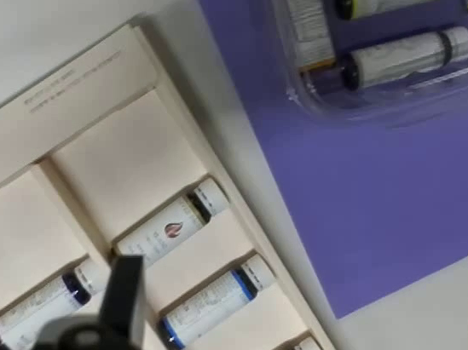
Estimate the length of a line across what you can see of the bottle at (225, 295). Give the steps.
Physical size ≈ 8.1 cm
Opposite edges: (163, 339), (267, 267)
Apparent size = √((267 - 163)² + (339 - 267)²) = 126 px
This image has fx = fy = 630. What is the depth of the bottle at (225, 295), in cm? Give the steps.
Depth = focal length × physical size / apparent size = 630 × 8.1 / 126 = 40.5 cm
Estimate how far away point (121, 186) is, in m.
0.40
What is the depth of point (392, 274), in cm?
43.0
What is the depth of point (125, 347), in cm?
11.3
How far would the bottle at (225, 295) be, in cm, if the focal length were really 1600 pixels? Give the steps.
Depth = focal length × physical size / apparent size = 1600 × 8.1 / 126 = 102.9 cm
